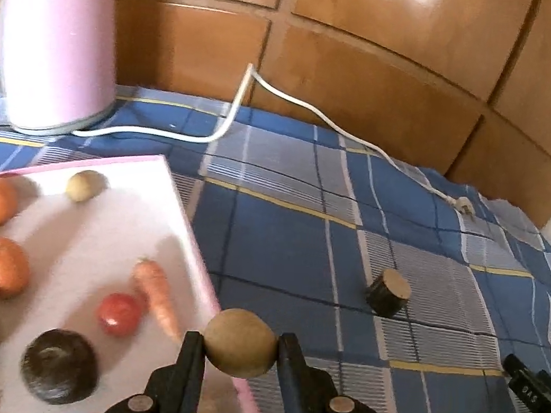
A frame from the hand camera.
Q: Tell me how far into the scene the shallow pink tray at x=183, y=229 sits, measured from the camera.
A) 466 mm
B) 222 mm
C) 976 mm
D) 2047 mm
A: B) 222 mm
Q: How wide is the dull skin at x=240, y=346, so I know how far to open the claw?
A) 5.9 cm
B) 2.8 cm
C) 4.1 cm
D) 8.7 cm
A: B) 2.8 cm
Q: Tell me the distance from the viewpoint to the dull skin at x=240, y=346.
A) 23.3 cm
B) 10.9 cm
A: B) 10.9 cm
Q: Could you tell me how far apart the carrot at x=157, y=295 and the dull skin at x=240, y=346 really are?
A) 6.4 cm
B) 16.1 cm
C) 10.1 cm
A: C) 10.1 cm
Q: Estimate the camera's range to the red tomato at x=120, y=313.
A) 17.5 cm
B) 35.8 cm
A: A) 17.5 cm
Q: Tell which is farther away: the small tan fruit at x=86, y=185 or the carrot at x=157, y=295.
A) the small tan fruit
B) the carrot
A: A) the small tan fruit
